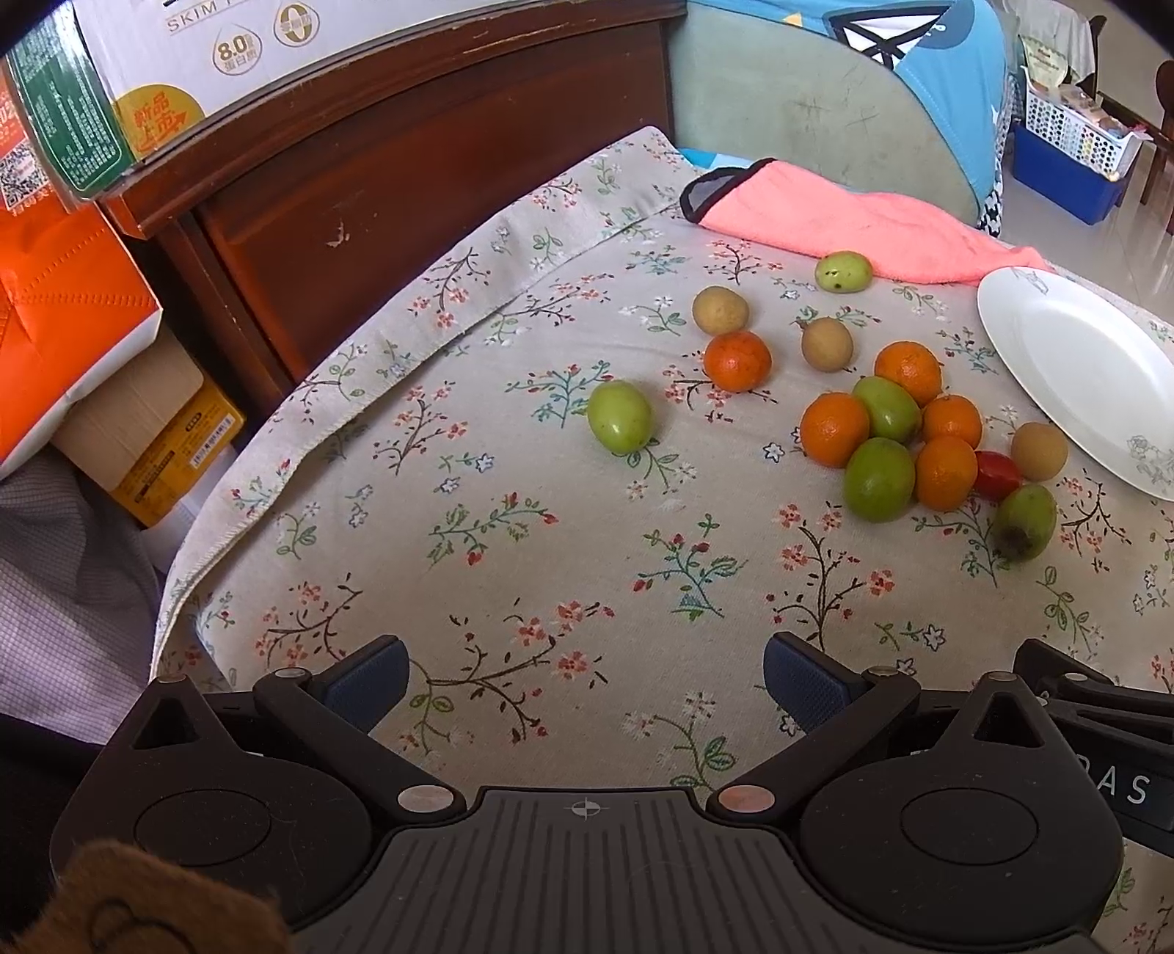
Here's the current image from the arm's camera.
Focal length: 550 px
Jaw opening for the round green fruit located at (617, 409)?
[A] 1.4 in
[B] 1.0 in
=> B
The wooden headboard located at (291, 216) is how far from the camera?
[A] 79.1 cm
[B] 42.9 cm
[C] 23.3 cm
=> C
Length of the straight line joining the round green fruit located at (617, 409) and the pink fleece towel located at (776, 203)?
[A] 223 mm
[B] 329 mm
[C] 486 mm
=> A
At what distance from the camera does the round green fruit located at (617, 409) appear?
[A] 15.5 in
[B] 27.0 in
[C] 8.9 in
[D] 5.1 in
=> C
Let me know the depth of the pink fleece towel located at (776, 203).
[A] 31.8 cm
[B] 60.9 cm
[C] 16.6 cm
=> A
